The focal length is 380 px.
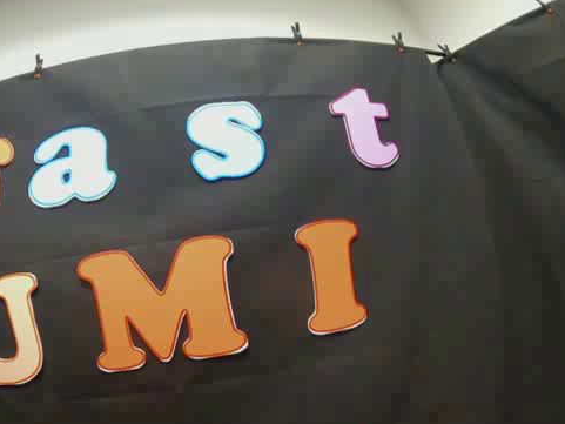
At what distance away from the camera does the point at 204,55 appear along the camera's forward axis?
1.08m

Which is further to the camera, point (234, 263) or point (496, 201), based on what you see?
point (496, 201)

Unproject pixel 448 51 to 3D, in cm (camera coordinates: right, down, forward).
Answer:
(66.1, -78.4, 132.7)

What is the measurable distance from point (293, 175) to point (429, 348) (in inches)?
26.06

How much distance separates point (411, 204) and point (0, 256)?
1.13m

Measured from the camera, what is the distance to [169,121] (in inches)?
38.91

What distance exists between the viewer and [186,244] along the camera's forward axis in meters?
0.90

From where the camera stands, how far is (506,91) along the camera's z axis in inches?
43.90

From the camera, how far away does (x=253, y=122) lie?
103.6cm

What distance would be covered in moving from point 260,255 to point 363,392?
0.50m

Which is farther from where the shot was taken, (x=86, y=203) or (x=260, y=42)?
(x=260, y=42)

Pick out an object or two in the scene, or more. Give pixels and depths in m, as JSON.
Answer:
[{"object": "booth wall", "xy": [546, 246], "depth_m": 0.974}]

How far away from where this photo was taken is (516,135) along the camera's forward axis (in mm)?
1084

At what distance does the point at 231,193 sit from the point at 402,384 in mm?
747

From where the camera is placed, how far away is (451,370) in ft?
3.15

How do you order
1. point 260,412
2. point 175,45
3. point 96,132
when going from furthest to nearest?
point 175,45, point 96,132, point 260,412

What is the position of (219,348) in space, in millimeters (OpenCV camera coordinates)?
(-150, 367, 849)

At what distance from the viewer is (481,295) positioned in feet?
3.42
